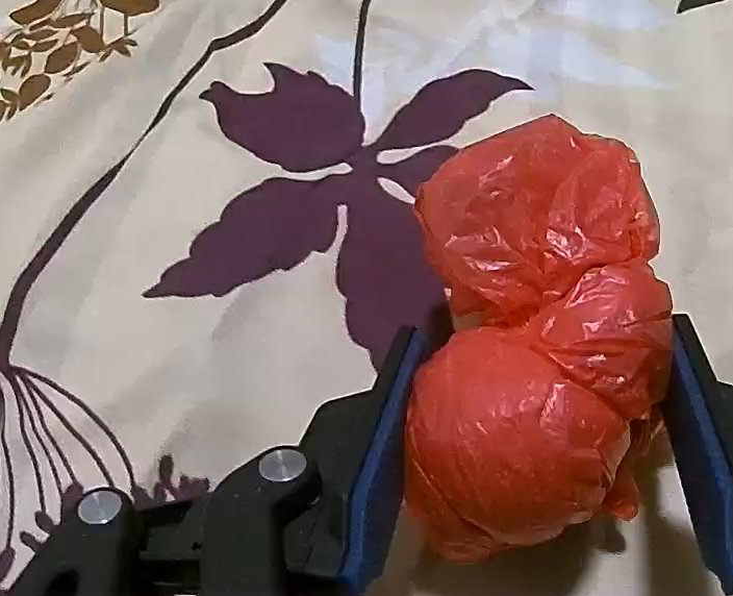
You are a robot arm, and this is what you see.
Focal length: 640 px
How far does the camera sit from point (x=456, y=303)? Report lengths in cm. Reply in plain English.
The camera sees point (x=456, y=303) at a depth of 11.4 centimetres.
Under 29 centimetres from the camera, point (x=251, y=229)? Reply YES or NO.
YES
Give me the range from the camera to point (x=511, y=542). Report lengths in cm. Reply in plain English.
Measured from the camera, point (x=511, y=542) is 9.6 centimetres away.
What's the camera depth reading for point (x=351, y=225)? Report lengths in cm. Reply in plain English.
The image puts point (x=351, y=225) at a depth of 17.2 centimetres.
